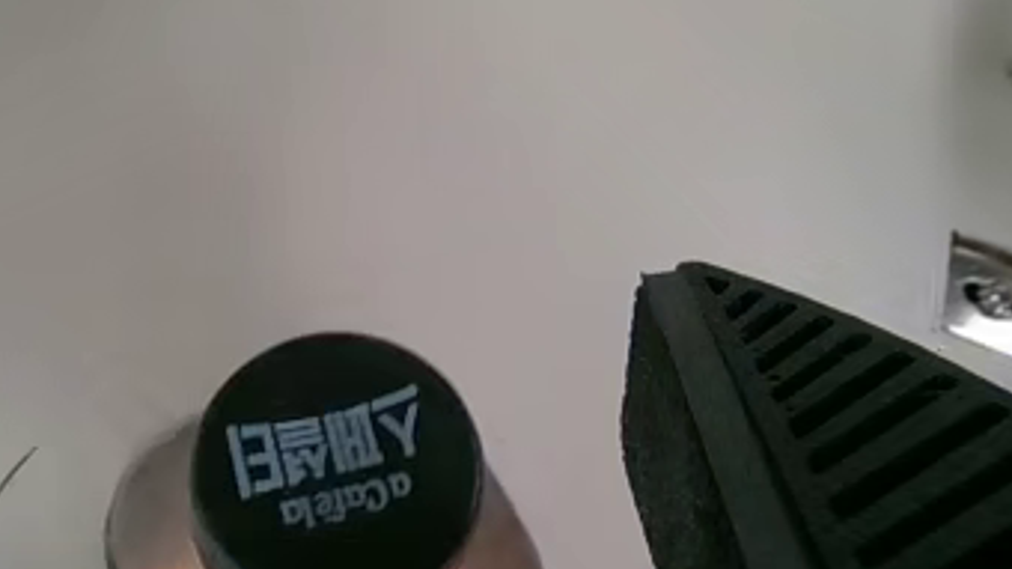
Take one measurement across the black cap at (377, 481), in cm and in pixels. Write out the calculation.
True size ≈ 3.7 cm
Endpoints: (195, 496), (480, 474)
Size in the image = √((480 − 195)² + (496 − 474)²) = 286 px
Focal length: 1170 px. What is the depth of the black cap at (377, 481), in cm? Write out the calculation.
Depth = focal length × true size / size in the image = 1170 × 3.7 / 286 = 15.1 cm
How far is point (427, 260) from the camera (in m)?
0.360
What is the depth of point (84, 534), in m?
0.309
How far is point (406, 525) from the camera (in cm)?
14.9
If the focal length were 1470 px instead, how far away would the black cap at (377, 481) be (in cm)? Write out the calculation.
Depth = focal length × true size / size in the image = 1470 × 3.7 / 286 = 19.0 cm
